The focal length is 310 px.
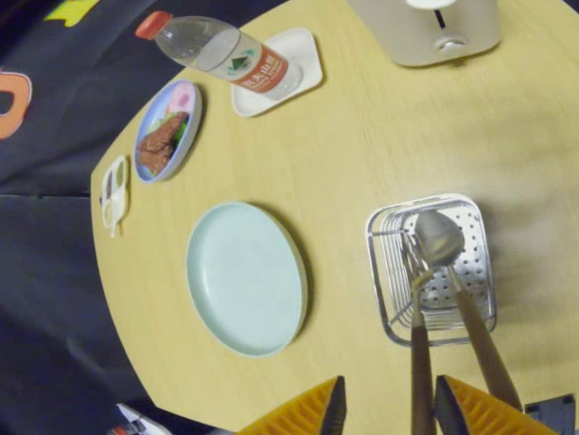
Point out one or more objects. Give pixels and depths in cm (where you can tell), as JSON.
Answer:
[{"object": "spoon", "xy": [438, 238]}, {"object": "small white tray", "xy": [295, 54], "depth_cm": 35.7}, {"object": "wire cutlery holder", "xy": [382, 232]}, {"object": "water bottle", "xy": [221, 50]}, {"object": "pale green plate", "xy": [245, 279], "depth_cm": 36.8}, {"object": "fork", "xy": [423, 377]}]

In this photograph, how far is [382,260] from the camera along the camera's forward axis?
0.272 m

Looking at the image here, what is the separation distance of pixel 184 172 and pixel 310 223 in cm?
26.3

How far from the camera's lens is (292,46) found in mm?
363

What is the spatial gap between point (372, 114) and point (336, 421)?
0.974 ft

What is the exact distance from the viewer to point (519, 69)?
0.202 meters

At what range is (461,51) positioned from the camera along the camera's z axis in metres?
0.211

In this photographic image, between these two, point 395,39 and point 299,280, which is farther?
point 299,280

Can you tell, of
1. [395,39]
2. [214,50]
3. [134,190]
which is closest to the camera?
[395,39]

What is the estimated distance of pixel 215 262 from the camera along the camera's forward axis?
1.308 feet

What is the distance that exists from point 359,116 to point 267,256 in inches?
7.90

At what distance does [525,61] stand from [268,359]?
19.59 inches

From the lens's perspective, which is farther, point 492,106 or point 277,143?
point 277,143

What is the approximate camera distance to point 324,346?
30.6cm

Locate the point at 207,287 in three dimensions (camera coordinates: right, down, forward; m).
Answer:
(-0.120, 0.105, 0.407)

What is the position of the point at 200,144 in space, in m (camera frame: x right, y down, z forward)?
(-0.148, -0.130, 0.453)

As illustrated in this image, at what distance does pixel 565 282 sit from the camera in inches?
6.64

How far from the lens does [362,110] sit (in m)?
0.296
